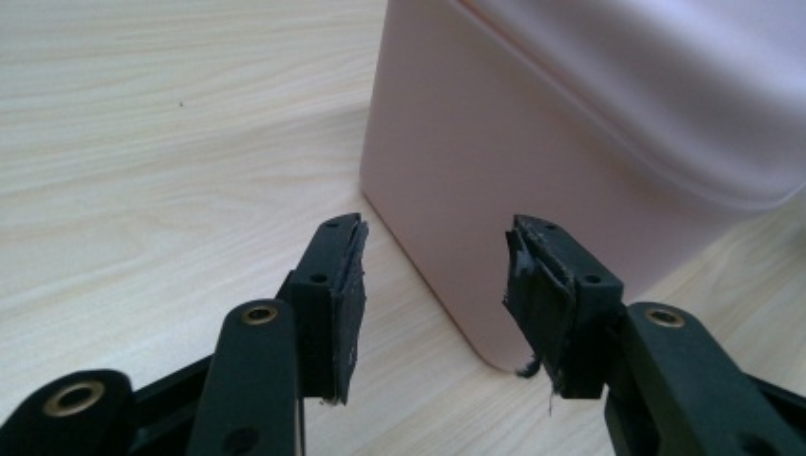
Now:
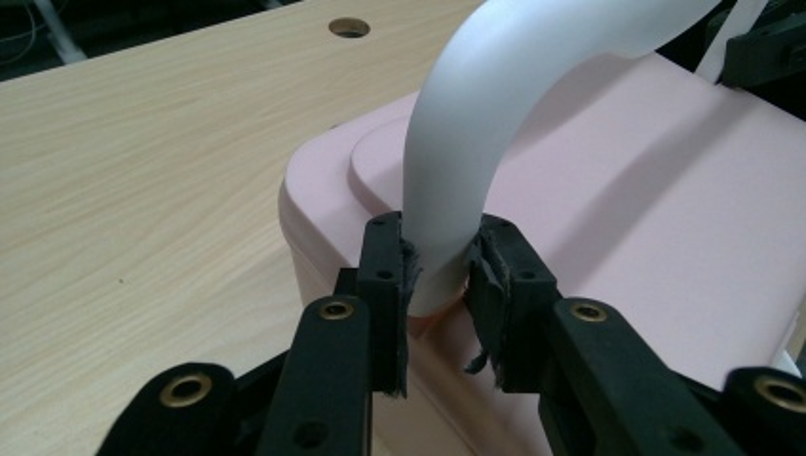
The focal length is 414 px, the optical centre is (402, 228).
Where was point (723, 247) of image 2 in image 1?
out of view
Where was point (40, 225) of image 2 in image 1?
[110, 47]
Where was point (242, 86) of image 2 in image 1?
out of view
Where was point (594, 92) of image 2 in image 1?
out of view
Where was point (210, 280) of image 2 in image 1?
[269, 123]
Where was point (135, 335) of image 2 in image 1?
[189, 149]
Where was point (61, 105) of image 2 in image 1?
out of view
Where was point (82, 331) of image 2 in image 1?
[137, 134]
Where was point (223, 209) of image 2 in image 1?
[289, 74]
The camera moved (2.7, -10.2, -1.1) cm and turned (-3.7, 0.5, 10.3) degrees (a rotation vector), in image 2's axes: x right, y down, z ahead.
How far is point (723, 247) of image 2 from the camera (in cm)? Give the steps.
Match in image 1: out of view, so can't triangulate
Estimated depth ~ 13.4 cm
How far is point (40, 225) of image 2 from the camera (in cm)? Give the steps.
Match in image 1: (110, 47)
Lens distortion: small
Corrected for the turn = (110, 47) rotated by (3.7, -0.5, -10.3) degrees = (65, 71)
Disparity in y = 71 - 225 = -154 px
Pixels from centre = 71 - 228 = -157 px
Depth = (focal length * move down - pixels from centre * move ahead) / disparity = (414 * (-10.2) - (-157) * (-1.1)) / (-154) = (-4222.8 - 172.7) / (-154) = -4395.5 / (-154) = 28.5 cm
